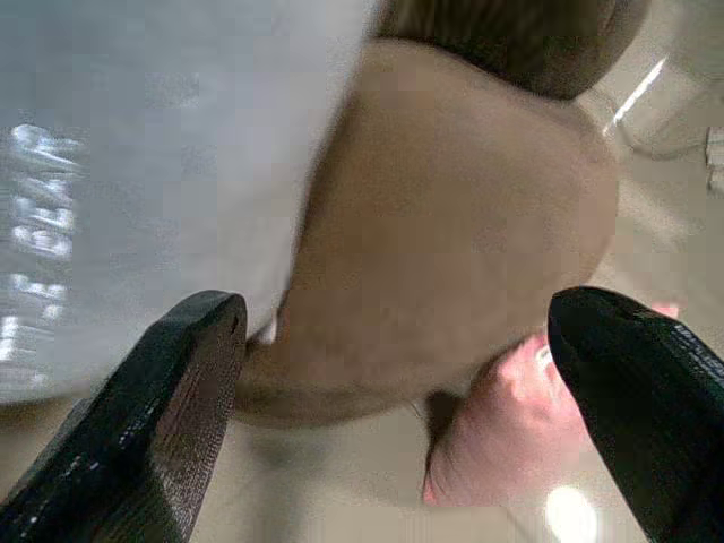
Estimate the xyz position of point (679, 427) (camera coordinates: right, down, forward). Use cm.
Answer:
(4.5, 2.3, 6.4)

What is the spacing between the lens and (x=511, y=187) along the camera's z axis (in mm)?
566

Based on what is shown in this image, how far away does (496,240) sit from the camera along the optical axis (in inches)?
20.60

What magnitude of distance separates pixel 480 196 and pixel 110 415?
0.53 m

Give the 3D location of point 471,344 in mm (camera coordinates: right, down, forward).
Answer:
(119, 85, 496)

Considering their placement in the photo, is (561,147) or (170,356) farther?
(561,147)

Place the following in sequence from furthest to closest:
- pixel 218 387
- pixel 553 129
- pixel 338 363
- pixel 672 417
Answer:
pixel 553 129
pixel 338 363
pixel 218 387
pixel 672 417

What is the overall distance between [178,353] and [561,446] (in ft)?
1.89

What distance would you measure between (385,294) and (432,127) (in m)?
0.26

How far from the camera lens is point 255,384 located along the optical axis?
44.3cm

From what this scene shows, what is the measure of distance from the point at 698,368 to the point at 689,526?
22mm

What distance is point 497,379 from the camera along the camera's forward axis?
1.621 feet

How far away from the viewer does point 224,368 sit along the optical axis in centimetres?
9.0

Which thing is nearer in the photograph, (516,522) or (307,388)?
(307,388)

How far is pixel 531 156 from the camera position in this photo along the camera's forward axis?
606mm

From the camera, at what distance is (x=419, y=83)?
0.66 m

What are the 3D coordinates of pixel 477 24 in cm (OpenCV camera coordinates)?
(18.1, -37.4, 70.3)

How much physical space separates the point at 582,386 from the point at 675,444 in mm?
26

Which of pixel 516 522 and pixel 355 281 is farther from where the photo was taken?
pixel 516 522

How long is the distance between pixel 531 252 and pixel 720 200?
1045 mm

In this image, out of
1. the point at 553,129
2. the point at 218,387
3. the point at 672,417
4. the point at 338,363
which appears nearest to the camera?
the point at 672,417

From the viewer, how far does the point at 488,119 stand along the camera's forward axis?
0.64 m

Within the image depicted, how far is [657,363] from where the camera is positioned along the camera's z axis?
69 mm
